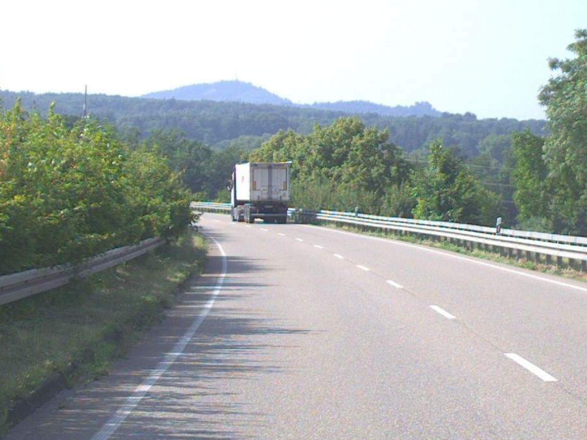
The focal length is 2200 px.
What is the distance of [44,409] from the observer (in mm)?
16367

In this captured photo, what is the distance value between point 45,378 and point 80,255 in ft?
26.7

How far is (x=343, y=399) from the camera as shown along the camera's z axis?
18.4 meters

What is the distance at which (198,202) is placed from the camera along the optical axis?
50978 millimetres

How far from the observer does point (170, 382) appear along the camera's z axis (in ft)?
64.9

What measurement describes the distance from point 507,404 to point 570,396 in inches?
39.0

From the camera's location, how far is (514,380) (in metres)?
20.5

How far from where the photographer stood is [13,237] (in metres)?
18.8

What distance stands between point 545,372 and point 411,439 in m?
6.51

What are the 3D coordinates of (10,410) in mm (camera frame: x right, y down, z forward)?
(-1928, 1293, 15060)

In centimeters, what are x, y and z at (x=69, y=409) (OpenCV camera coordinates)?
(-175, 147, 1720)

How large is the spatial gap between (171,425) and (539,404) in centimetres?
345

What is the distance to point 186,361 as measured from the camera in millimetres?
22792

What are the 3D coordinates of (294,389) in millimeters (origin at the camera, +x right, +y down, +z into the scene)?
(13, 1477, 19259)

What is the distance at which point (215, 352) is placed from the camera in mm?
24054

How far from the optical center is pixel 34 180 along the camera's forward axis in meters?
23.3
